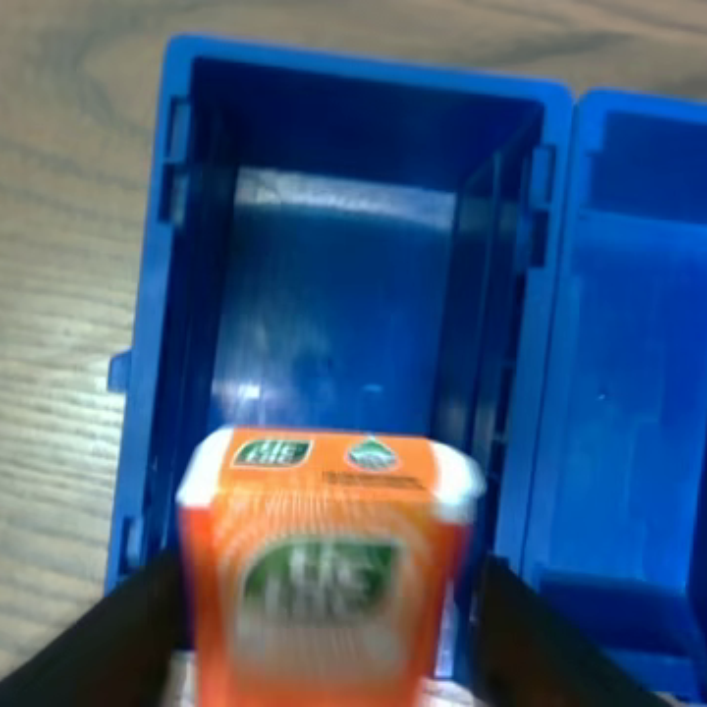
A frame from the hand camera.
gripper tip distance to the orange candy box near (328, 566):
17 millimeters
